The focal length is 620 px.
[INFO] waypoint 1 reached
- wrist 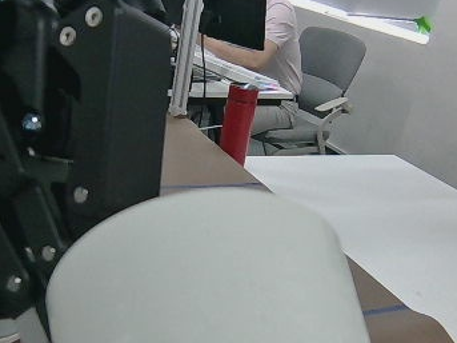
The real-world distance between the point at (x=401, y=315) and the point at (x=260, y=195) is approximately 722 mm.
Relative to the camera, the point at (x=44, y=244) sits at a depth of 178 mm.
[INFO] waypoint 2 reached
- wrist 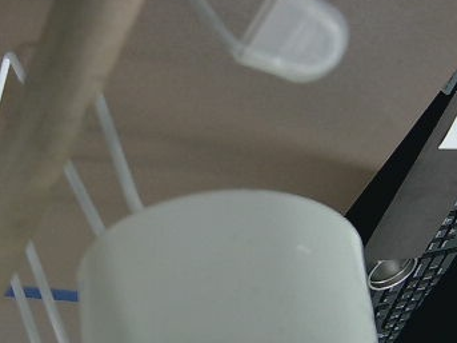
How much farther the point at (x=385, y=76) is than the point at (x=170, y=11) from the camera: 84 mm.
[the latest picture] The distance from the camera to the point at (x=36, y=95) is 105 mm.
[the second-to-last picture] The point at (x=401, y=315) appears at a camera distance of 804 mm.
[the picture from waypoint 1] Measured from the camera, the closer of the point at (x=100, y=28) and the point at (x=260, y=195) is the point at (x=260, y=195).
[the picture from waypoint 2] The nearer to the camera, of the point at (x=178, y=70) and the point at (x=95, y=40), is the point at (x=95, y=40).
